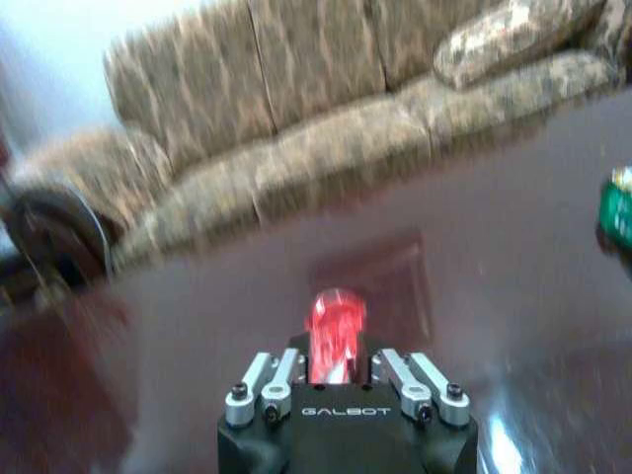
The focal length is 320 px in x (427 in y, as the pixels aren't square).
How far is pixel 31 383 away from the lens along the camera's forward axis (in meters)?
0.473

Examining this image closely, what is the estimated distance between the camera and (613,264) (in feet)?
0.969

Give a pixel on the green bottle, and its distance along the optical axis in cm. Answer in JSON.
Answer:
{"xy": [616, 209], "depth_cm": 32.3}

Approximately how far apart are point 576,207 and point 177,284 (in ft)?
1.929

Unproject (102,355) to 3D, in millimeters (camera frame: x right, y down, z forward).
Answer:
(-318, 123, 467)

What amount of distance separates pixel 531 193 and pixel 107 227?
1239 millimetres

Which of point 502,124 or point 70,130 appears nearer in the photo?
point 502,124

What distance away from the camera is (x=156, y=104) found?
1524mm

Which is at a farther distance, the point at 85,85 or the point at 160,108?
the point at 85,85

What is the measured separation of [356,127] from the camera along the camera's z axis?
3.643ft

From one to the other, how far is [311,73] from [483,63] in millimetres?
723

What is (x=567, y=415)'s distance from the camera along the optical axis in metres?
0.213

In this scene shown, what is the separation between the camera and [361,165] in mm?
958

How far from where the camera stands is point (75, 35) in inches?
68.34

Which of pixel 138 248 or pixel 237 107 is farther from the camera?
pixel 237 107

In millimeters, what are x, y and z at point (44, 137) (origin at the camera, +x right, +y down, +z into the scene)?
(-1639, -473, 1907)

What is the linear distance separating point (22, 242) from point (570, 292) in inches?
59.37

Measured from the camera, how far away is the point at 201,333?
0.426m
